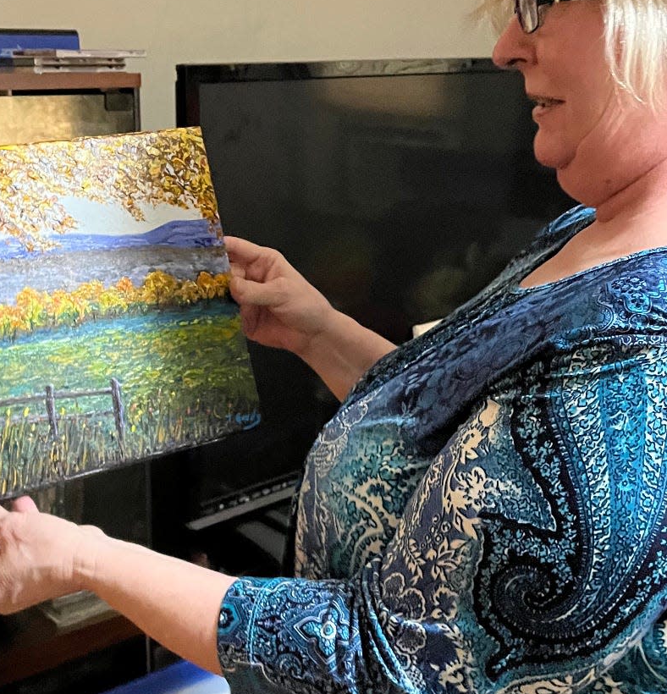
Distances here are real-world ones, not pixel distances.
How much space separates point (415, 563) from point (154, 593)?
243 millimetres

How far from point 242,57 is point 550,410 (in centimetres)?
148

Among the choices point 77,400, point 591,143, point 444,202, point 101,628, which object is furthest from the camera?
point 444,202

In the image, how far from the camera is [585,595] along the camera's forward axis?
28.2 inches

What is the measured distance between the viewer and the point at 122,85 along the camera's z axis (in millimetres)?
1425

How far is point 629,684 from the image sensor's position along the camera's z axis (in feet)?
2.62

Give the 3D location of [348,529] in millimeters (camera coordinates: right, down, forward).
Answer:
(12, 159, 886)

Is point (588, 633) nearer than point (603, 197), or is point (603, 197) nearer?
point (588, 633)

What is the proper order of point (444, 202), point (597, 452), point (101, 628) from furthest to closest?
1. point (444, 202)
2. point (101, 628)
3. point (597, 452)

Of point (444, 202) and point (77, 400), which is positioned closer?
point (77, 400)

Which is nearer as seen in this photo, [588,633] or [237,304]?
[588,633]

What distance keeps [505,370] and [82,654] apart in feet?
3.65

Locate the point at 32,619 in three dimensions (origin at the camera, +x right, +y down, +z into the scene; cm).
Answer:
(-48, 43, 158)

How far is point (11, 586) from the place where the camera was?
0.95 m

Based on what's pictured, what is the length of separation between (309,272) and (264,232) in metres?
0.14

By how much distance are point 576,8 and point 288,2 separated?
4.48 feet

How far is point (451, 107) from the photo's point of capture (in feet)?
6.68

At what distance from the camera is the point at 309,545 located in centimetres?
94

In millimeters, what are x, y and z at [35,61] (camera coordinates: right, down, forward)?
(-408, -392, 1331)

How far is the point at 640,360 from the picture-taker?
0.70 meters

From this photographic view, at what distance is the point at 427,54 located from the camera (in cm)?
241

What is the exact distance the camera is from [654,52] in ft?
2.47

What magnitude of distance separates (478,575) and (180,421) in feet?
1.72
